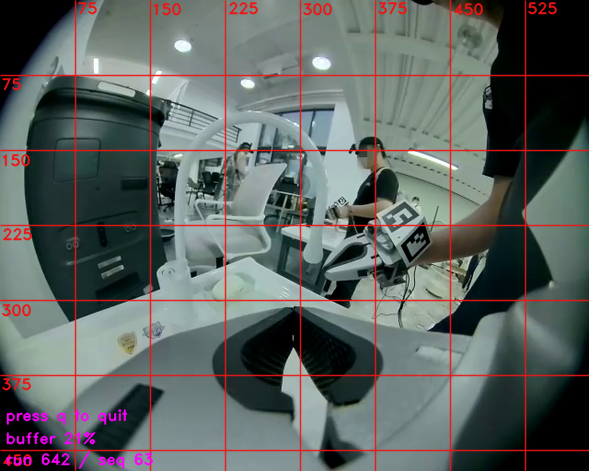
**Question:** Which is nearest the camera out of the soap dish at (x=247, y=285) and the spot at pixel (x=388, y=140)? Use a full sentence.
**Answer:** Between the soap dish at (x=247, y=285) and the spot at pixel (x=388, y=140), the one more in the foreground is the soap dish at (x=247, y=285).

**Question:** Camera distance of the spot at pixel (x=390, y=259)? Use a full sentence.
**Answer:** Relative to the camera, the spot at pixel (x=390, y=259) sits at a depth of 19.3 cm.

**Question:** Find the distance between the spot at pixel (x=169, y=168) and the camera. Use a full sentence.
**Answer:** The depth at the spot at pixel (x=169, y=168) is 272.8 cm.

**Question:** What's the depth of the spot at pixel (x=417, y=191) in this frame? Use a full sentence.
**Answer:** From where the picture was taken, the spot at pixel (x=417, y=191) is about 343.1 cm away.

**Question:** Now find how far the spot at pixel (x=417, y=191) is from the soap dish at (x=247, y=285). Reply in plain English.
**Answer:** Straight-line distance, the soap dish at (x=247, y=285) to the spot at pixel (x=417, y=191): 532.0 cm.

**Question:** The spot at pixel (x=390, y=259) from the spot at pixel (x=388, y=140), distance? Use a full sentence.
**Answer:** Between the spot at pixel (x=390, y=259) and the spot at pixel (x=388, y=140), the distance is 400.3 cm.

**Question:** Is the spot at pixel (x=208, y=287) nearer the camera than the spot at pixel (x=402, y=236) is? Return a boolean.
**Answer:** false

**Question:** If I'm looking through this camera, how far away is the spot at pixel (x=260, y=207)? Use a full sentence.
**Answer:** Relative to the camera, the spot at pixel (x=260, y=207) sits at a depth of 74.4 cm.

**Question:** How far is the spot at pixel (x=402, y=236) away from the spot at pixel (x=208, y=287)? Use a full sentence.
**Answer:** The 3D distance between the spot at pixel (x=402, y=236) and the spot at pixel (x=208, y=287) comes to 40.4 cm.

